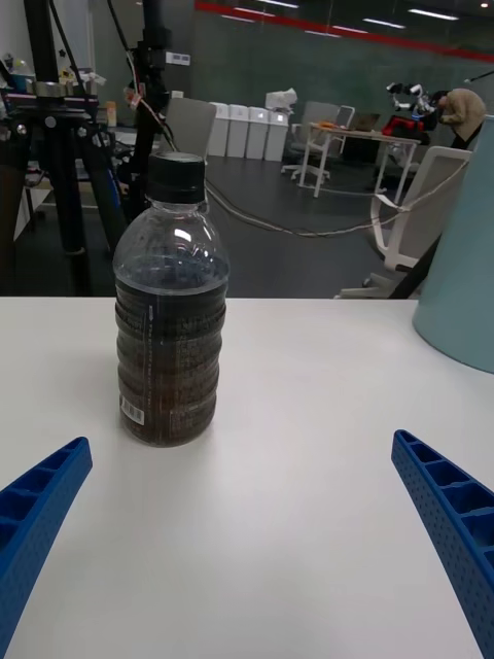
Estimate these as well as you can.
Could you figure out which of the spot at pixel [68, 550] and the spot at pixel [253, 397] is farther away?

The spot at pixel [253, 397]

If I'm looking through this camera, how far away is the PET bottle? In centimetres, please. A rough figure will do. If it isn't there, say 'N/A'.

About 23 cm

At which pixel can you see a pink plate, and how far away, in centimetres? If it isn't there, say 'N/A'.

N/A

